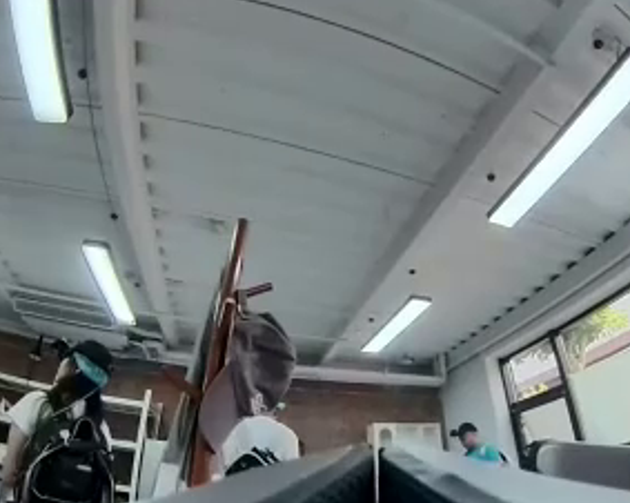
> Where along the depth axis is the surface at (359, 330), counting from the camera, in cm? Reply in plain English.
The distance from the camera to the surface at (359, 330) is 373.2 centimetres.
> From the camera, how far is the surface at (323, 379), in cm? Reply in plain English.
In this image, the depth of the surface at (323, 379) is roughly 422.6 centimetres.
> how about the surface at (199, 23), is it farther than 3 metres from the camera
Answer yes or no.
No.
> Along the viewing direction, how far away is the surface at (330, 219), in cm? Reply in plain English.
Measured from the camera, the surface at (330, 219) is 247.1 centimetres away.
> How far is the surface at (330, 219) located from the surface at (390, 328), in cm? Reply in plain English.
distance from the surface at (330, 219) to the surface at (390, 328) is roughly 128.5 centimetres
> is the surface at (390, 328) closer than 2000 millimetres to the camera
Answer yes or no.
No.
